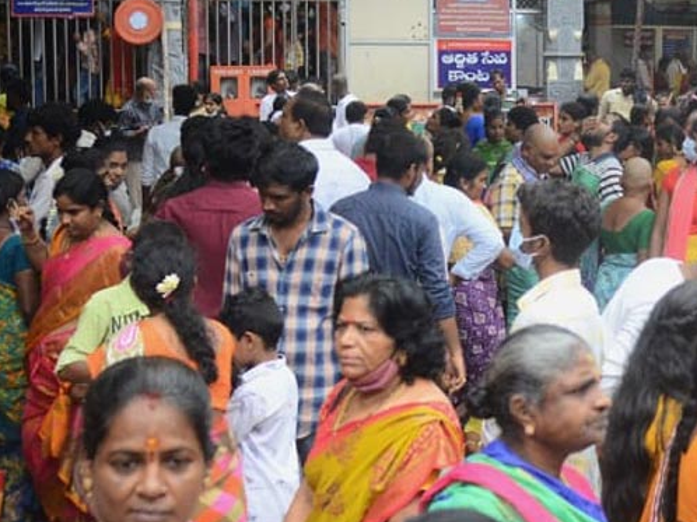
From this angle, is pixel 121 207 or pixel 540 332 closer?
pixel 540 332

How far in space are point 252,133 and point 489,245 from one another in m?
1.57

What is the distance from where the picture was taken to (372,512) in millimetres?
4704

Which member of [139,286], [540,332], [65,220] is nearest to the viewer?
[540,332]

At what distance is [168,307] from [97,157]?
323cm

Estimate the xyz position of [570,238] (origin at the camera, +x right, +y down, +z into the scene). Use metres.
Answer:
(0.77, -0.08, 7.26)

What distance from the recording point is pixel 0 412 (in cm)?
903

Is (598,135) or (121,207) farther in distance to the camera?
(598,135)

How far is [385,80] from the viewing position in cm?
2294

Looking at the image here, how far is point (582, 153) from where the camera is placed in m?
14.0

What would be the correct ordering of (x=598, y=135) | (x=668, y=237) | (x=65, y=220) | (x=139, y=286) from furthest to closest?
(x=598, y=135), (x=668, y=237), (x=65, y=220), (x=139, y=286)

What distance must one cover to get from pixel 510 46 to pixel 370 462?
18493 mm

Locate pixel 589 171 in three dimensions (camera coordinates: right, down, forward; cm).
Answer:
(135, -50, 1167)

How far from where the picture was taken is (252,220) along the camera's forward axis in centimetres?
771

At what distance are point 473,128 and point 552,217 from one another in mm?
8825

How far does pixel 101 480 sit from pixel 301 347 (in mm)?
4060

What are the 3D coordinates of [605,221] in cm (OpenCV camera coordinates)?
(131, -20, 1057)

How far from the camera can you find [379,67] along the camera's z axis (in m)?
22.7

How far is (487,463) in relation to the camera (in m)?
4.04

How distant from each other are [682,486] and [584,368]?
43 centimetres

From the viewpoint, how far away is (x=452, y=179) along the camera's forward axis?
37.2 feet

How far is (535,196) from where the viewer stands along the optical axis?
7.24 meters

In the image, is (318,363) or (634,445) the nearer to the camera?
(634,445)
